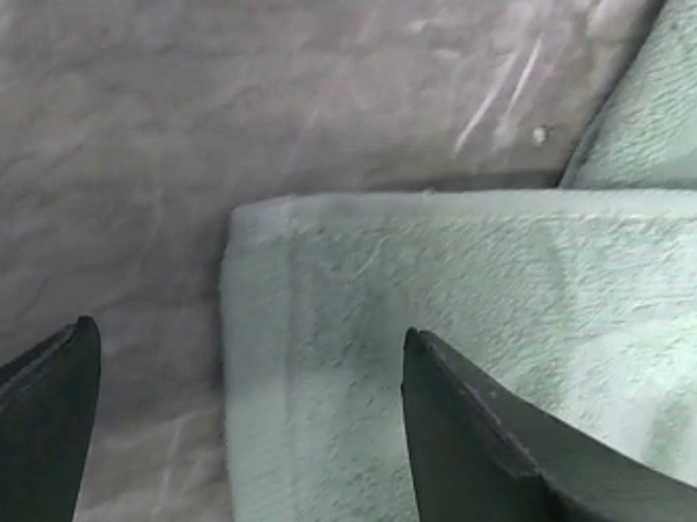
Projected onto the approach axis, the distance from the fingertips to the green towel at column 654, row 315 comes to 4 centimetres.
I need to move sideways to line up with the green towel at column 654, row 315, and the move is 10 centimetres to the right.
